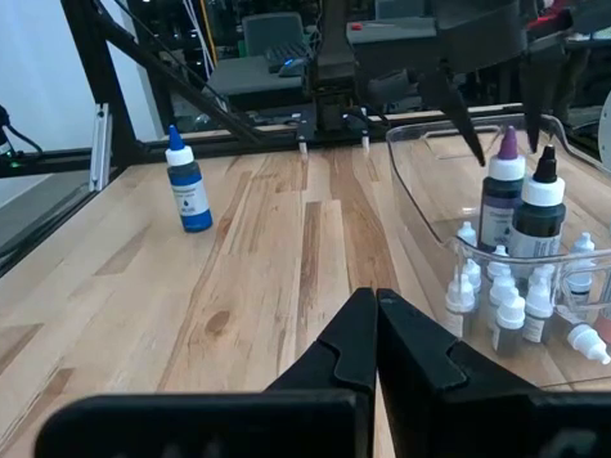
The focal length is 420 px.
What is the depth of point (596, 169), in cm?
55.7
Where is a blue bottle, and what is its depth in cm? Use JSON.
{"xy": [184, 169], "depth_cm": 45.1}
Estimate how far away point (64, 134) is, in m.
2.649
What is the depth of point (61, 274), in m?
0.428
